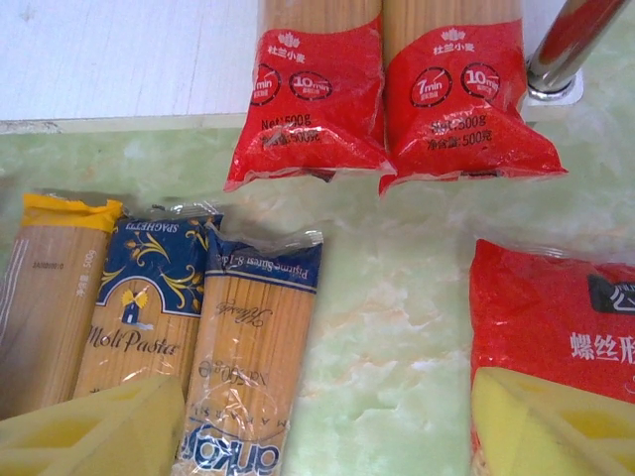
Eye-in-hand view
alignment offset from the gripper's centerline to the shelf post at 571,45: Right by 12 centimetres and up by 8 centimetres
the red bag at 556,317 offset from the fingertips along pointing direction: 10 centimetres
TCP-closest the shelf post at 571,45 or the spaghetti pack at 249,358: The spaghetti pack
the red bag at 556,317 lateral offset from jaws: Right by 13 centimetres
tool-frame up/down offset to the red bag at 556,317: Down by 5 centimetres
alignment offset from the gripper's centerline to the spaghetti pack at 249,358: Left by 4 centimetres and down by 9 centimetres
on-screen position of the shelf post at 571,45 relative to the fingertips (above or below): Above
